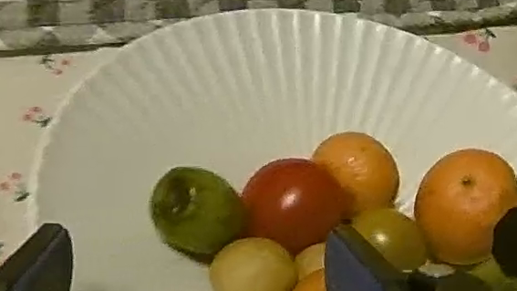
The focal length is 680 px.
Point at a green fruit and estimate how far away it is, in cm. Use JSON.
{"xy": [195, 205], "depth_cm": 21.2}
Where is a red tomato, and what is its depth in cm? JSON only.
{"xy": [296, 201], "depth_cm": 22.6}
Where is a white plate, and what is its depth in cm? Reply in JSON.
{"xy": [225, 94], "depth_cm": 27.6}
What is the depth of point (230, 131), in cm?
26.9
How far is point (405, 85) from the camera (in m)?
0.286
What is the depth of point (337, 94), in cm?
28.6
